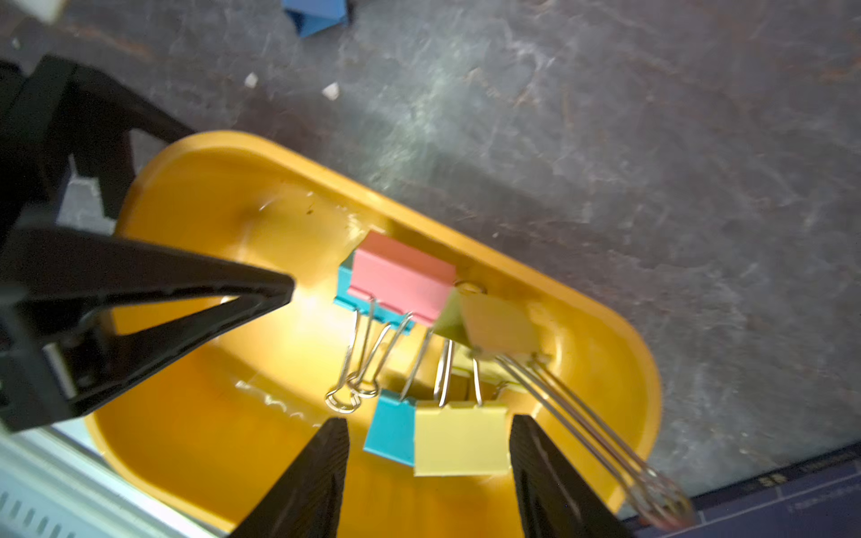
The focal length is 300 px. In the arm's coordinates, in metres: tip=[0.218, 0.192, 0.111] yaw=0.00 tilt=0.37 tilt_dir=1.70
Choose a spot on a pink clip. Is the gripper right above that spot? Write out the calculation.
Pink clip: at (399, 275)
Going straight down, the gripper lands at: (434, 335)
Offset right in the picture ≈ -0.018 m
Offset up in the picture ≈ 0.040 m
Picture right, in the arm's axes = (cos(yaw), sin(yaw)) = (cos(0.00), sin(0.00)) = (1.000, 0.000)
Picture up, in the arm's axes = (-sin(yaw), cos(yaw)) = (0.000, 1.000)
Move = offset right × picture right + offset up × picture up = -0.018 × (1.000, 0.000) + 0.040 × (0.000, 1.000) = (-0.018, 0.040) m
Goal = tip + move = (0.218, 0.192) + (-0.018, 0.040) = (0.200, 0.232) m
Length of the move = √((-0.018)² + 0.040²) = 0.044 m
Lined up (within 0.02 m)? 0.044 ≥ 0.02, so no
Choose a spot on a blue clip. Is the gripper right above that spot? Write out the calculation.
Blue clip: at (381, 318)
Going straight down, the gripper lands at: (434, 335)
Offset right in the picture ≈ -0.034 m
Offset up in the picture ≈ 0.010 m
Picture right, in the arm's axes = (cos(yaw), sin(yaw)) = (cos(0.00), sin(0.00)) = (1.000, 0.000)
Picture up, in the arm's axes = (-sin(yaw), cos(yaw)) = (0.000, 1.000)
Move = offset right × picture right + offset up × picture up = -0.034 × (1.000, 0.000) + 0.010 × (0.000, 1.000) = (-0.034, 0.010) m
Goal = tip + move = (0.218, 0.192) + (-0.034, 0.010) = (0.184, 0.202) m
Length of the move = √((-0.034)² + 0.010²) = 0.035 m
Lined up (within 0.02 m)? 0.035 ≥ 0.02, so no
